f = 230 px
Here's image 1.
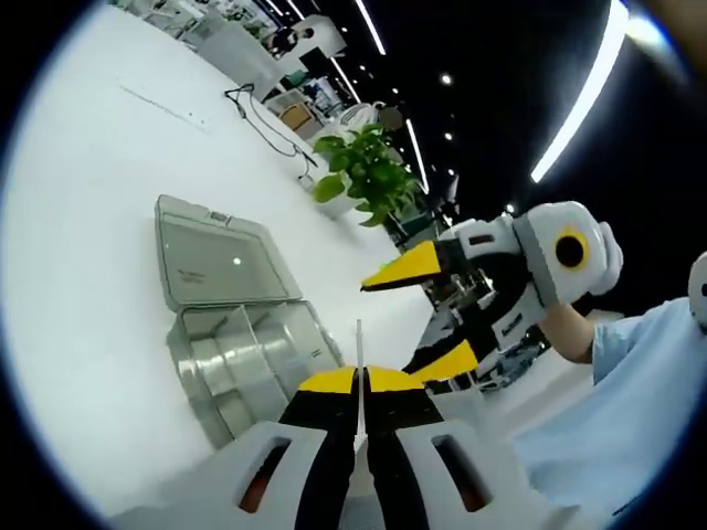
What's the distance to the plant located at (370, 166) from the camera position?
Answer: The image puts the plant located at (370, 166) at a depth of 61.5 cm.
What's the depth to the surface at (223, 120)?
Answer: The surface at (223, 120) is at a depth of 40.5 cm.
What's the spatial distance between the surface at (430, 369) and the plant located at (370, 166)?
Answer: The surface at (430, 369) and the plant located at (370, 166) are 60.0 cm apart.
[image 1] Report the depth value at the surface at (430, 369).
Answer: The surface at (430, 369) lies at roughly 11.5 cm from the camera.
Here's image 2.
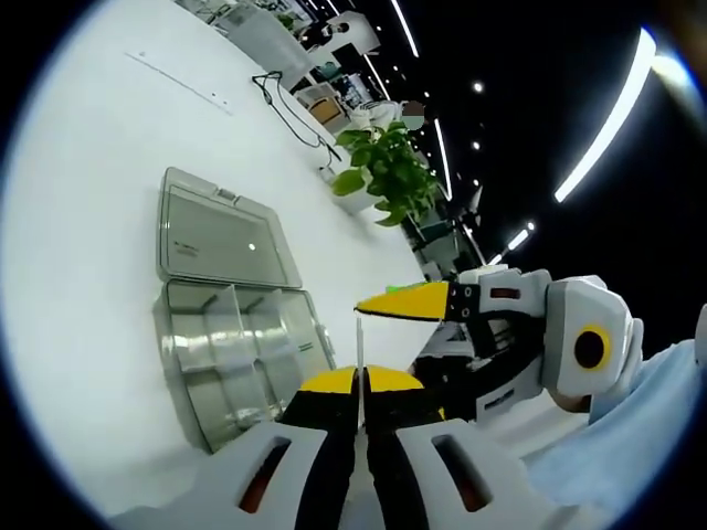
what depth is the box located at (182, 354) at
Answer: The box located at (182, 354) has a depth from the camera of 13.0 cm.
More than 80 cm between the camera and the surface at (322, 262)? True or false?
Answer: false
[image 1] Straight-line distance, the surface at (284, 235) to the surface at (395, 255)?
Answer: The distance separating the surface at (284, 235) and the surface at (395, 255) is roughly 122.1 cm.
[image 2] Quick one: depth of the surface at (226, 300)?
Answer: The distance from the camera to the surface at (226, 300) is 15.7 cm.
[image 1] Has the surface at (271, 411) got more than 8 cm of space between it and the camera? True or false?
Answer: true
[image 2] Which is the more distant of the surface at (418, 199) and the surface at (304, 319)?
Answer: Between the surface at (418, 199) and the surface at (304, 319), the greater distance from the camera belongs to the surface at (418, 199).
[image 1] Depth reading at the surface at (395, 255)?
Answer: The depth at the surface at (395, 255) is 155.8 cm.
